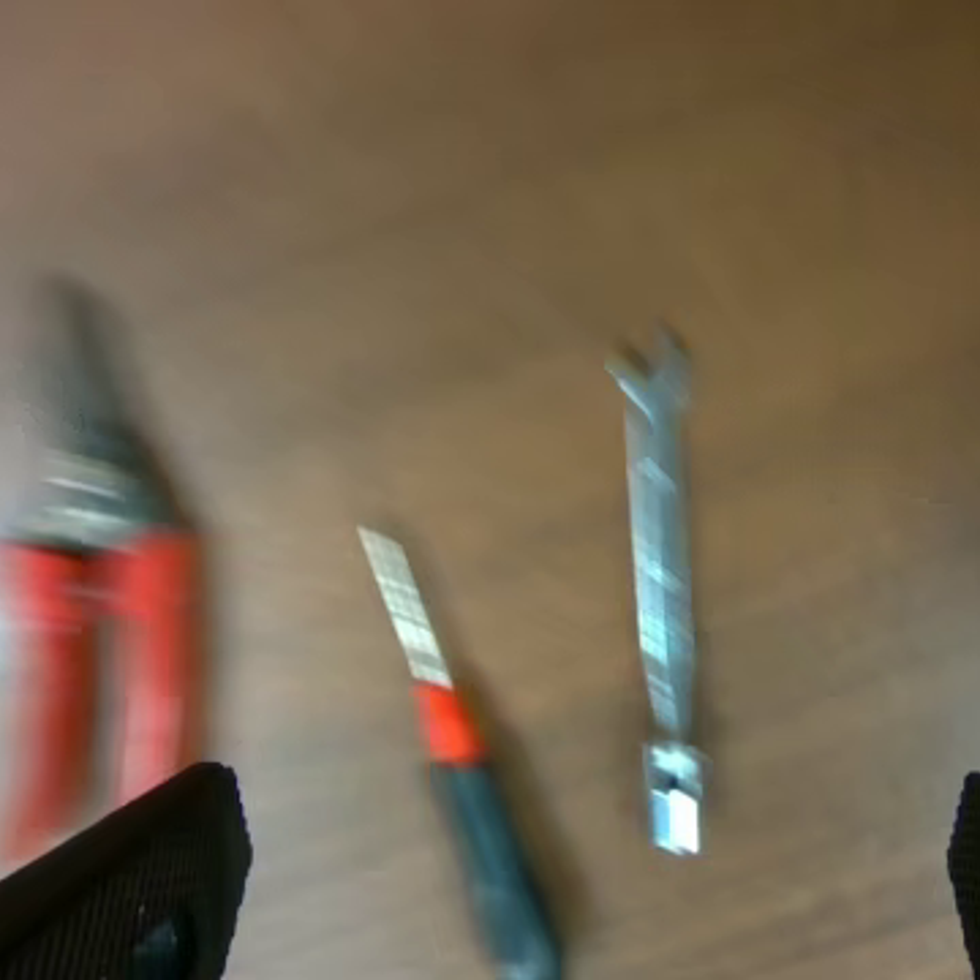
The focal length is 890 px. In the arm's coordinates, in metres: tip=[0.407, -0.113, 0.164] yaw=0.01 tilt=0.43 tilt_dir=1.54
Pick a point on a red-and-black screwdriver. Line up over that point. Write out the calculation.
Red-and-black screwdriver: at (458, 769)
Spot straight below the gripper: (588, 604)
Gap right in the image ≈ -0.036 m
Gap up in the image ≈ -0.047 m
Image right, in the arm's axes = (cos(yaw), sin(yaw)) = (cos(0.01), sin(0.01)) = (1.000, 0.010)
Image up, in the arm's axes = (-sin(yaw), cos(yaw)) = (-0.010, 1.000)
Move = gap right * image right + gap up * image up = -0.036 * (1.000, 0.010) + (-0.047) * (-0.010, 1.000) = (-0.036, -0.047) m
Target = tip + move = (0.407, -0.113) + (-0.036, -0.047) = (0.371, -0.160) m
Length of the move = sqrt((-0.036)^2 + (-0.047)^2) = 0.059 m
Lined up before the move (within 0.02 m)? 0.059 >= 0.02, so no
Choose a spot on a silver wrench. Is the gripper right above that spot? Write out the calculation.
Silver wrench: at (660, 622)
Spot straight below the gripper: (588, 604)
Gap right in the image ≈ 0.022 m
Gap up in the image ≈ -0.005 m
Image right, in the arm's axes = (cos(yaw), sin(yaw)) = (cos(0.01), sin(0.01)) = (1.000, 0.010)
Image up, in the arm's axes = (-sin(yaw), cos(yaw)) = (-0.010, 1.000)
Move = gap right * image right + gap up * image up = 0.022 * (1.000, 0.010) + (-0.005) * (-0.010, 1.000) = (0.022, -0.005) m
Target = tip + move = (0.407, -0.113) + (0.022, -0.005) = (0.429, -0.118) m
Length of the move = sqrt(0.022^2 + (-0.005)^2) = 0.023 m
Lined up (within 0.02 m)? 0.023 >= 0.02, so no
